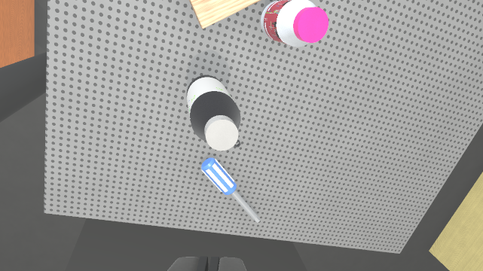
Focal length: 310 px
fingers closest to the screwdriver at (225, 184) or the bottle at (213, 112) ... bottle
fingers closest to the bottle at (294, 22) or the point at (330, 12) ... bottle at (294, 22)
the point at (286, 203) distance from fingertips (centimetres) ... 44.1
the point at (303, 86) vertical offset from gripper line, end-effector frame (centimetres; count down as positive) ... -3.8
the point at (303, 86) side relative to gripper (left/right) ... right
remaining TCP advance to the point at (303, 86) (centimetres) ... 37.4
